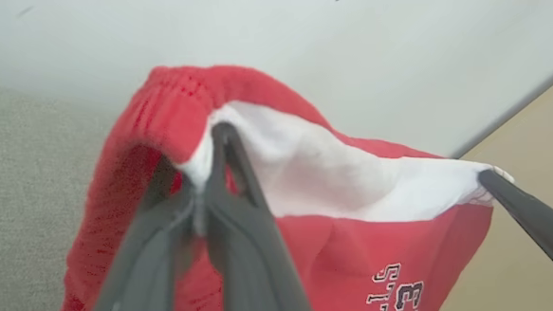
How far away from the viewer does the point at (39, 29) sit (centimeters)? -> 47.4 cm
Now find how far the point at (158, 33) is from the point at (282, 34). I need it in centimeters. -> 19.8 cm
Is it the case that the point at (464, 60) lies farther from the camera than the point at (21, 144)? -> yep
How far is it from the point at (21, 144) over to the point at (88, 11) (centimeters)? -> 22.9 cm
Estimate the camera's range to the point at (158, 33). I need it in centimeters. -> 56.8 cm
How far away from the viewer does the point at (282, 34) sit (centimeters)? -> 68.4 cm
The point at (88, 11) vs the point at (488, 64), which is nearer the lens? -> the point at (88, 11)
